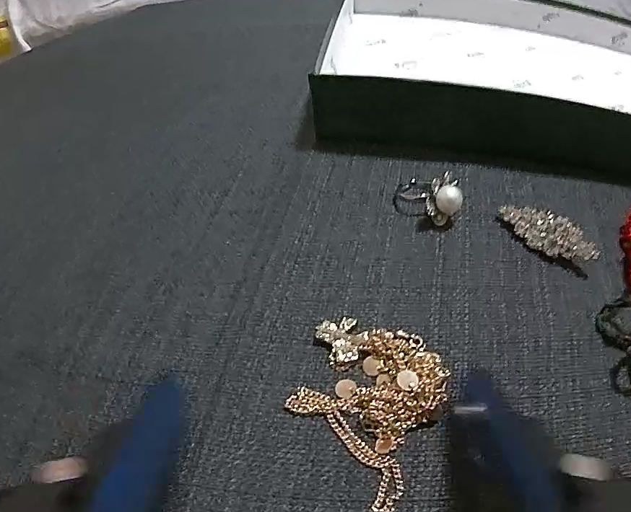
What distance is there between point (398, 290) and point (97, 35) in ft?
1.501

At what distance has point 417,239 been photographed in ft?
0.541

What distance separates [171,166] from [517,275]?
0.164 meters

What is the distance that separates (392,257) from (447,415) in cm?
6.2

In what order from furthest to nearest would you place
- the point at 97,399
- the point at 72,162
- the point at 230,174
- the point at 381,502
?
the point at 72,162, the point at 230,174, the point at 97,399, the point at 381,502

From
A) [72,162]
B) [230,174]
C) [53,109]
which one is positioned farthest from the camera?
[53,109]

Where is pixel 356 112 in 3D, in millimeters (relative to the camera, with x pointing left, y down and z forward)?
(-19, -66, 195)

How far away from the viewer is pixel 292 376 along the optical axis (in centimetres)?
13.0

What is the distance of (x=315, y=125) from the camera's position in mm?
205

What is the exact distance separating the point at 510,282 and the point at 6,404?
188 mm

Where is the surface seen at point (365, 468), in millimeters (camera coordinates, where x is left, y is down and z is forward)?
(-14, 58, 110)

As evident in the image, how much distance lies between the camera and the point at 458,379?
126mm

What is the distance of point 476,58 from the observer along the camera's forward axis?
0.896ft

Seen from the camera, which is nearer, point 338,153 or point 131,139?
point 338,153

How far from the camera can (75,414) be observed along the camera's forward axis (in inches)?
4.79

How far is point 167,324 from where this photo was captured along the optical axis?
14.5 centimetres

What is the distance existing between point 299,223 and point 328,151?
4.9 centimetres

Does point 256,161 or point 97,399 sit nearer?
point 97,399

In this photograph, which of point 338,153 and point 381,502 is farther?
point 338,153

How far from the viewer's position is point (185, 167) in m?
0.205

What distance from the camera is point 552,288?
146mm

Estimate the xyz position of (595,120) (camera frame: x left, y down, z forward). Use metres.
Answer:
(-0.130, -0.064, 0.169)

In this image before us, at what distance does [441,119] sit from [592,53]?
0.238 meters
